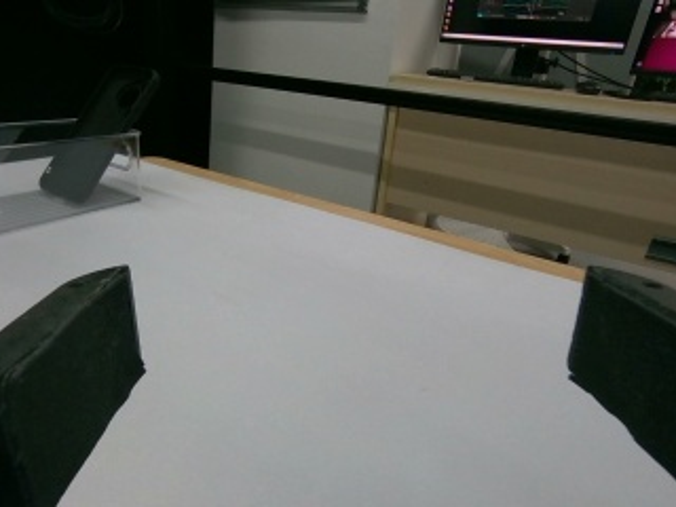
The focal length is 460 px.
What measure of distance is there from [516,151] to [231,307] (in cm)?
127.2

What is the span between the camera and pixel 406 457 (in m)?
0.209

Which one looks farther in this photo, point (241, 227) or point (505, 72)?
point (505, 72)

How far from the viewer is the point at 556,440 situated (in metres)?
0.229

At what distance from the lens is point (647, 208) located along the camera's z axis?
126.9cm

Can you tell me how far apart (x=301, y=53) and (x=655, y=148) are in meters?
1.085

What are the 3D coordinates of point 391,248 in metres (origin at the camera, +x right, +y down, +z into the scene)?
(0.050, -0.005, 0.437)

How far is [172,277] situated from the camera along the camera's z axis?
33.9 cm

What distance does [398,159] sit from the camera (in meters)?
1.569

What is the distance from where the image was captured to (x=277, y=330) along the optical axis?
290mm

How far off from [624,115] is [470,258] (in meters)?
1.012

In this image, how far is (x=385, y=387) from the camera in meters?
0.251

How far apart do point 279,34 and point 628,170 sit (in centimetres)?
115.7

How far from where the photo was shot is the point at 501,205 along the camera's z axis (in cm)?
145.3

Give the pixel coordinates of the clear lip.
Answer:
(87, 144)

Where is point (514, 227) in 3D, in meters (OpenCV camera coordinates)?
(0.546, -0.082, 1.458)

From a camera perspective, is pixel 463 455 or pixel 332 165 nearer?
pixel 463 455

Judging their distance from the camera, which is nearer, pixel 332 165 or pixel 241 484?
pixel 241 484
